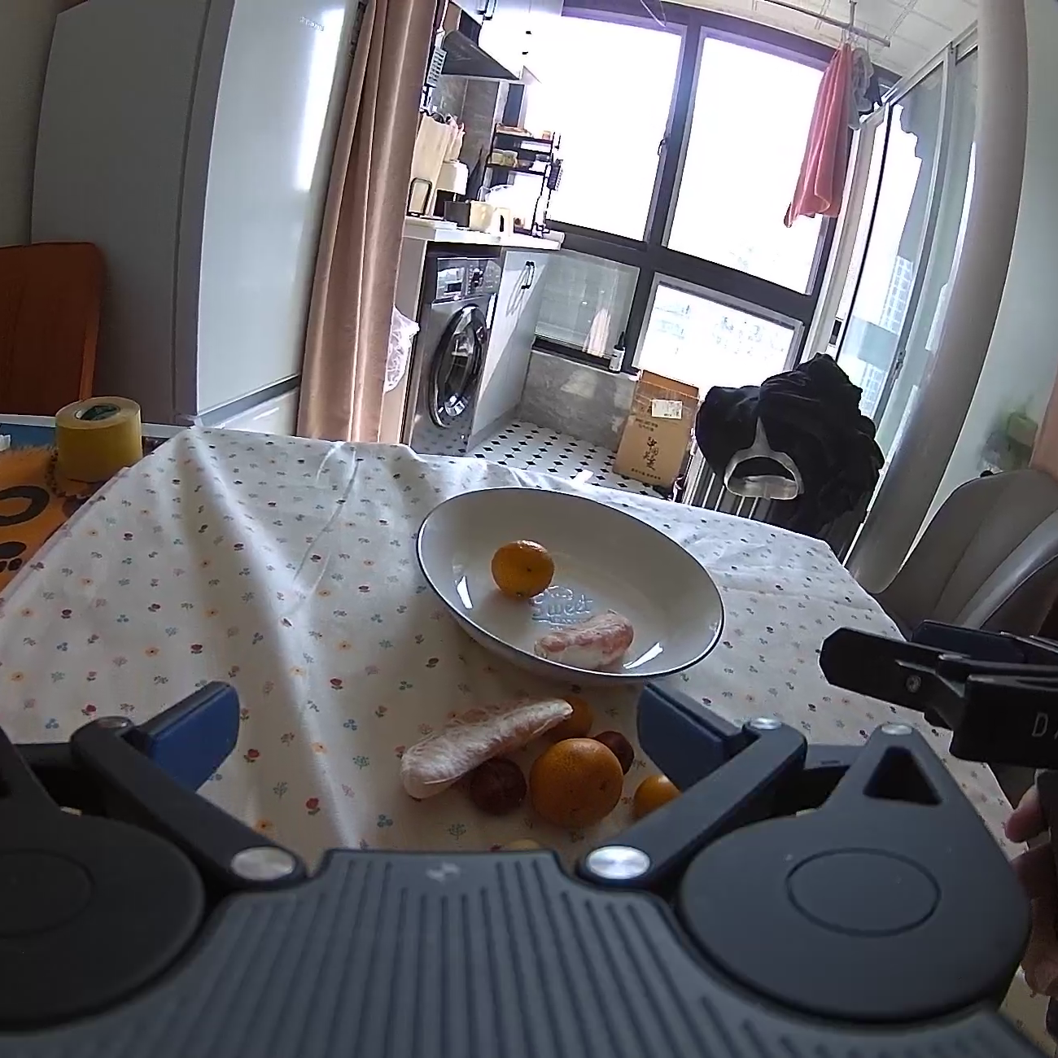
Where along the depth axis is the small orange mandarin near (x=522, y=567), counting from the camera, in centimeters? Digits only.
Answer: 38.2
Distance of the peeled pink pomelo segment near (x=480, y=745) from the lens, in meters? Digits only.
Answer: 0.261
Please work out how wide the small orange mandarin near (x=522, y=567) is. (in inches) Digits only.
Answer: 1.6
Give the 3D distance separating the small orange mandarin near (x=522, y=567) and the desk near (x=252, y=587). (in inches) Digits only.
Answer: 6.6
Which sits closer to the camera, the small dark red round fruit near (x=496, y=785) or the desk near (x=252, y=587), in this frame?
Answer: small dark red round fruit
